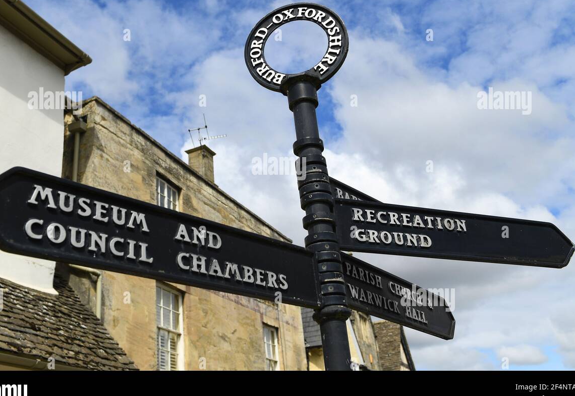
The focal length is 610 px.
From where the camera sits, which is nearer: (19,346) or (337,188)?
(337,188)

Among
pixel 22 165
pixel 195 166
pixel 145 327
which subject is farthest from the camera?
pixel 195 166

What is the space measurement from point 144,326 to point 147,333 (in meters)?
0.14

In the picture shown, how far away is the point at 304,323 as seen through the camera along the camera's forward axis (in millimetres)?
19280

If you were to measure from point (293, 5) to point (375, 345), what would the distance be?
919 inches

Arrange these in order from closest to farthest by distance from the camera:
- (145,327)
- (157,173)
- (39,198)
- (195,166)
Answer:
(39,198), (145,327), (157,173), (195,166)

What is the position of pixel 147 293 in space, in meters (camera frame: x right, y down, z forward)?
(-2.45, 1.67, 10.55)

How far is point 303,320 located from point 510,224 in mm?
15938

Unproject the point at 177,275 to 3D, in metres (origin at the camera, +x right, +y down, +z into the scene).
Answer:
(-0.49, 0.34, 2.69)

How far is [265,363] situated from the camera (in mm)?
13777

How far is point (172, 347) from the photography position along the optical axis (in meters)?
11.1

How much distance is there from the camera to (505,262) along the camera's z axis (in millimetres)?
3726

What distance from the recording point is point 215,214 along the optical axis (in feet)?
45.2

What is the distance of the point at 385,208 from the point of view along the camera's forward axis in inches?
142

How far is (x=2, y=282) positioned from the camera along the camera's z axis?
7643 millimetres

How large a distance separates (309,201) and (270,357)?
11778 millimetres

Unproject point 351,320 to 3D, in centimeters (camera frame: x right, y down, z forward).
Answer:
(228, 440, 2179)

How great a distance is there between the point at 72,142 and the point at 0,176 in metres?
8.60

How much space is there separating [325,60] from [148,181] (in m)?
8.68

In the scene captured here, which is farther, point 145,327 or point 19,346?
point 145,327

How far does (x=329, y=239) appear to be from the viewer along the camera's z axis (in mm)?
3155

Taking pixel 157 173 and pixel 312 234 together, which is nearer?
pixel 312 234

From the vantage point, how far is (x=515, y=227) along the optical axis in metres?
3.90
